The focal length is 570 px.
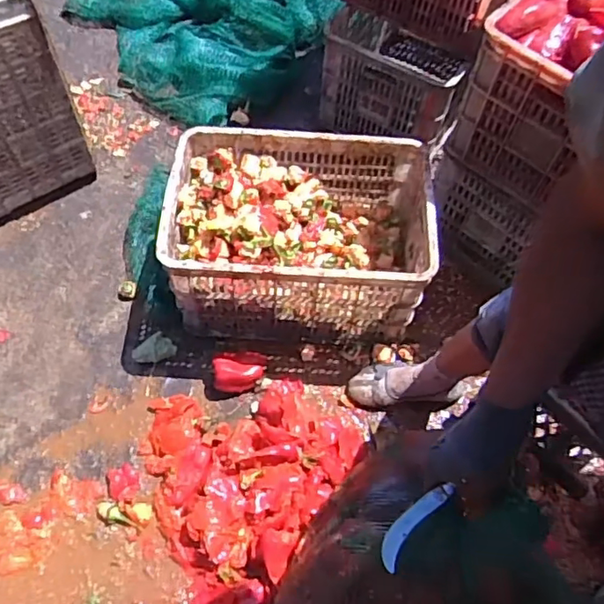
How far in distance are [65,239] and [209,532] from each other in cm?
81.2

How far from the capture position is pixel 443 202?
1333 mm

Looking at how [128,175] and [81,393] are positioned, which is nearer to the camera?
[81,393]

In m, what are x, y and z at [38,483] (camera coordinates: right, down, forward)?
(-0.516, 0.356, 1.111)

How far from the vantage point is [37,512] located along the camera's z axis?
1088 mm

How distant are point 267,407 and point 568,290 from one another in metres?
0.780

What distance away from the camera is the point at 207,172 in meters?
1.226

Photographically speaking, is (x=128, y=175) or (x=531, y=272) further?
(x=128, y=175)

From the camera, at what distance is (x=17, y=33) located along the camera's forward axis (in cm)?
110.9

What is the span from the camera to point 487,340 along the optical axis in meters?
0.868

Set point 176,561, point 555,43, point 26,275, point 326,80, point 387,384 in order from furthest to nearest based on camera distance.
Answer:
point 326,80
point 26,275
point 387,384
point 176,561
point 555,43

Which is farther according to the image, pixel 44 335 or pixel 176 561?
pixel 44 335

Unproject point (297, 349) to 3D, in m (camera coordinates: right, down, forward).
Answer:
(-0.011, 0.106, 1.282)

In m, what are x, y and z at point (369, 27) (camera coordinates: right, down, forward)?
(0.204, -0.829, 1.717)

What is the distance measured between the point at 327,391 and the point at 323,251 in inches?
12.13

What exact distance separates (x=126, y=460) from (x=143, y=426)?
74mm

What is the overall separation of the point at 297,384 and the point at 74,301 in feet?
1.834

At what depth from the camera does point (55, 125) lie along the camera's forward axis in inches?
51.92

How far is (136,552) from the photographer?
1069 mm

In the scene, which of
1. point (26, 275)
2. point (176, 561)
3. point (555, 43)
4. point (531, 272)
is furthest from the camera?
point (26, 275)

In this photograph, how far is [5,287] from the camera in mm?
1334

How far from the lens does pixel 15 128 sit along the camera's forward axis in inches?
49.73

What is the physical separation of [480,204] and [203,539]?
34.88 inches
